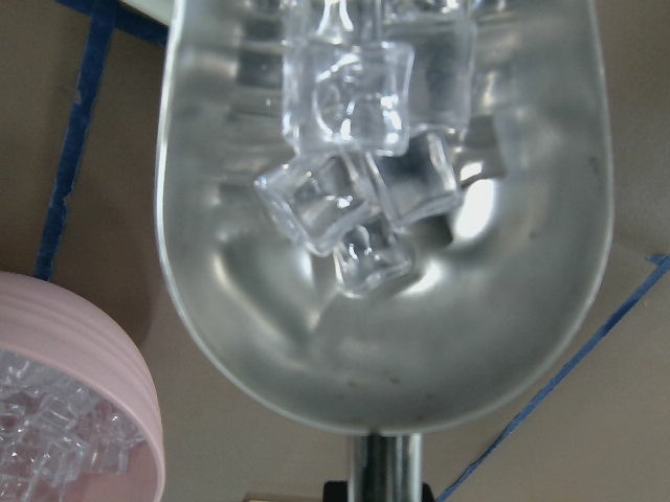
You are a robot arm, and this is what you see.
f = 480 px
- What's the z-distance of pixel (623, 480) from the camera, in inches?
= 20.7
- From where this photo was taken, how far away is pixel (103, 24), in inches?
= 8.8
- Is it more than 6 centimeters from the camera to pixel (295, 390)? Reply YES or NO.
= YES.
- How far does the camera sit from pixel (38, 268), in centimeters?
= 28.6
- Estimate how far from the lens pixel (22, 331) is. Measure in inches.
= 8.1
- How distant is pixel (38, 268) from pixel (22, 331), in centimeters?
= 9.4
